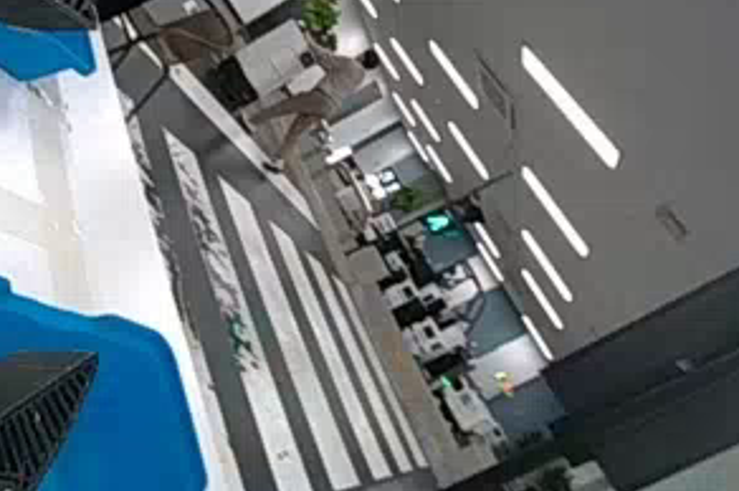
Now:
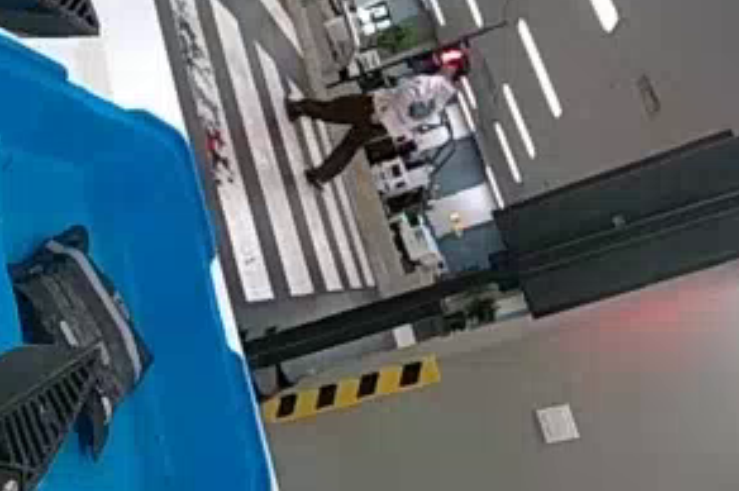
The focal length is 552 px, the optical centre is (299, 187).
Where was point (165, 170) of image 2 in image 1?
[144, 382]
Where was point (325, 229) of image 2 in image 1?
[363, 407]
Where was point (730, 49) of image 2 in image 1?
out of view
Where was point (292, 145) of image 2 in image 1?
[317, 320]
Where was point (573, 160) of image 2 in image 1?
[613, 299]
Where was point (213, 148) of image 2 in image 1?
[234, 332]
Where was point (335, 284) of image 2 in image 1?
[382, 471]
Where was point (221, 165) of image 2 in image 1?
[243, 350]
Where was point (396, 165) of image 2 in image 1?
[428, 326]
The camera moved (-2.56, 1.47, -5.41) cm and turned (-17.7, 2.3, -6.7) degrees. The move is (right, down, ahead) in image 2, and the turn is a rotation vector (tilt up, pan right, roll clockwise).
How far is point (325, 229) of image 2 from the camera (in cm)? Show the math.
Match in image 1: (363, 407)
Lens distortion: small
Corrected for the turn = (363, 407) rotated by (17.7, -2.3, 6.7) degrees = (322, 230)
Shift in x = 322 − 325 = -3 px, too small to triangulate
Depth by eye ≈ 496.6 cm
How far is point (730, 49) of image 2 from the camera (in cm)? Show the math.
Match in image 1: out of view, so can't triangulate
Depth by eye ≈ 288.2 cm
